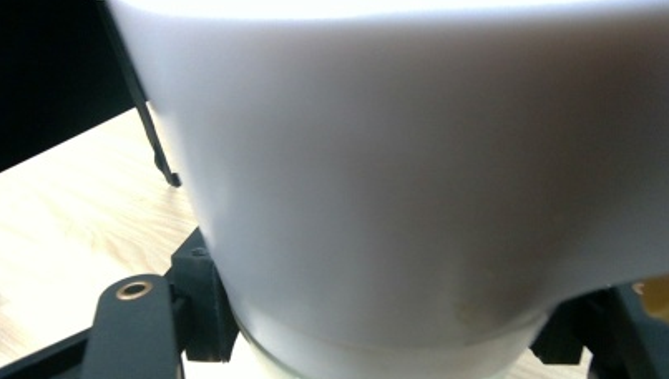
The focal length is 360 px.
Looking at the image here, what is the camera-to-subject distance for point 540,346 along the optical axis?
76 mm

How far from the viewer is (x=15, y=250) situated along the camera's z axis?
0.337 m

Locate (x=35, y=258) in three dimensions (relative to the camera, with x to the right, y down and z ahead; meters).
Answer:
(-0.273, 0.063, 0.329)

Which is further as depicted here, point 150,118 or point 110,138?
point 110,138

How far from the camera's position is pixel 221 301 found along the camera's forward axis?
0.248 feet

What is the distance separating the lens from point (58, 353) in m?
0.062

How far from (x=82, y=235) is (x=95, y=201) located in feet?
0.174

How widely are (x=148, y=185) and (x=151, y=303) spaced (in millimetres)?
395

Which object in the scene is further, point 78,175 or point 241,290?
point 78,175

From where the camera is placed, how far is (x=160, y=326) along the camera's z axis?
59 mm

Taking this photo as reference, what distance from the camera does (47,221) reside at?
1.207 feet

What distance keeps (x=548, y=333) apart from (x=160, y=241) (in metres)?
0.341

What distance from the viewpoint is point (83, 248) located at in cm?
33.8

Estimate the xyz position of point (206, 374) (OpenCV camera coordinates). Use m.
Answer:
(-0.086, 0.124, 0.241)

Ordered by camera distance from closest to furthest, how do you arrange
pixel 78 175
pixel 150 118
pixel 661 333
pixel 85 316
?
pixel 661 333, pixel 85 316, pixel 150 118, pixel 78 175

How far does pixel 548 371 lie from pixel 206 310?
0.823ft

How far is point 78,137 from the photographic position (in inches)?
19.84
